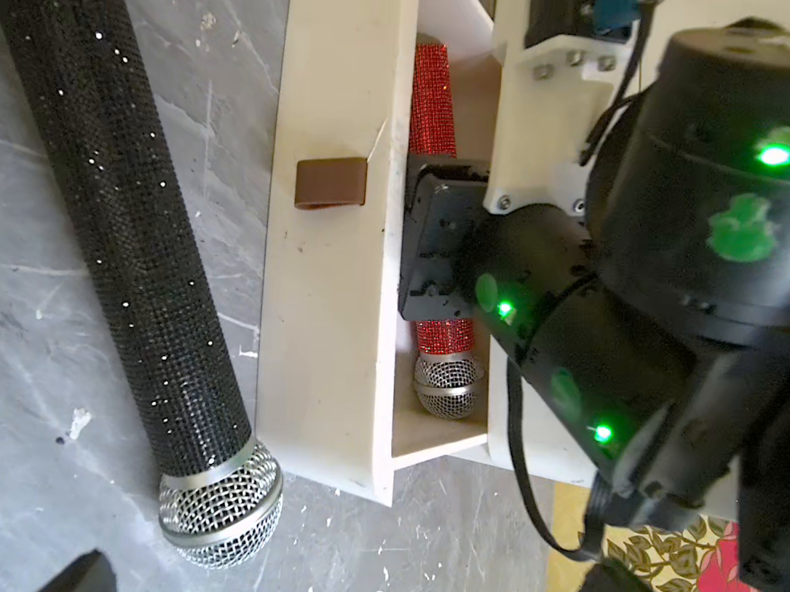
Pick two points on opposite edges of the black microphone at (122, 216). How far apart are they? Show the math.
Actual size ≈ 3.8 cm
Endpoints: (75, 232), (182, 197)
Apparent size = √((182 − 75)² + (232 − 197)²) = 113 px
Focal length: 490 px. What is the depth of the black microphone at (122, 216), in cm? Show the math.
Depth = focal length × actual size / apparent size = 490 × 3.8 / 113 = 16.5 cm
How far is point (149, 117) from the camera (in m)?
0.172
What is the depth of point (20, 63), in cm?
15.7
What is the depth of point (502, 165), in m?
0.183
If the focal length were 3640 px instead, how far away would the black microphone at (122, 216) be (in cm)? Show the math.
Depth = focal length × actual size / apparent size = 3640 × 3.8 / 113 = 122.4 cm
